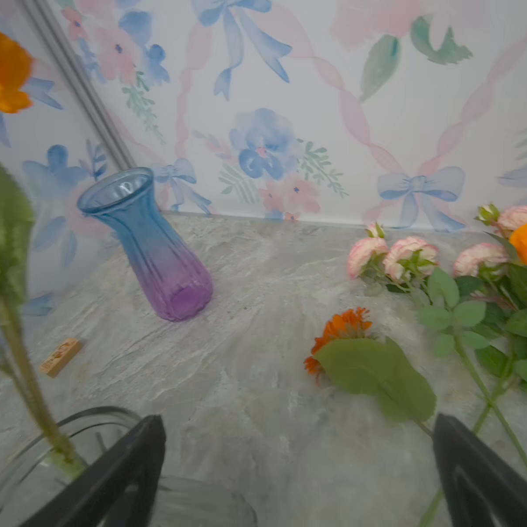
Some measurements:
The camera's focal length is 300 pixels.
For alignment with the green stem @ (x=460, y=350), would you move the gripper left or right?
From what I can see, right.

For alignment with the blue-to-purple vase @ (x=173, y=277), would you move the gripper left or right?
From what I can see, left.

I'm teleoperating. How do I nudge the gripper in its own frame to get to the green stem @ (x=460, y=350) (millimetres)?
It's 207 mm right, 183 mm down and 242 mm forward in the gripper's frame.

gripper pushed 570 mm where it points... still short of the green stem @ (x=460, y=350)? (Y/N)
N.

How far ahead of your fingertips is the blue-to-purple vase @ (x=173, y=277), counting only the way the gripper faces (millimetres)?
The blue-to-purple vase @ (x=173, y=277) is 351 mm ahead.

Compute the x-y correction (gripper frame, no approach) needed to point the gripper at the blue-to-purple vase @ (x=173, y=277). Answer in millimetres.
You'd move 211 mm left and 142 mm down.

